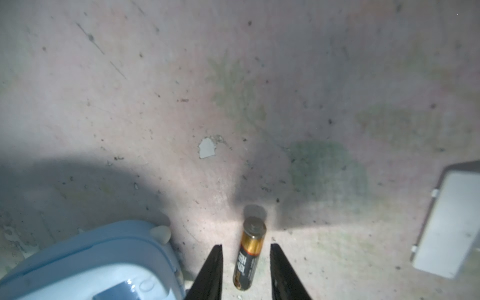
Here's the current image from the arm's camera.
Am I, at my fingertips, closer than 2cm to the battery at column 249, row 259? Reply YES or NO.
YES.
